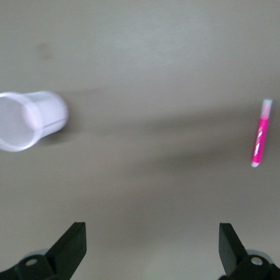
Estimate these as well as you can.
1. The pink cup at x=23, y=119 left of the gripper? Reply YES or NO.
YES
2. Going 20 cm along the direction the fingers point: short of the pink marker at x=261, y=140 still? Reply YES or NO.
YES
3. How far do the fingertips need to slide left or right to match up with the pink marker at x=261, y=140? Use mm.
Right 190 mm
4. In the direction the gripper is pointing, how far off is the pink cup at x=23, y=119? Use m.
Approximately 0.268 m
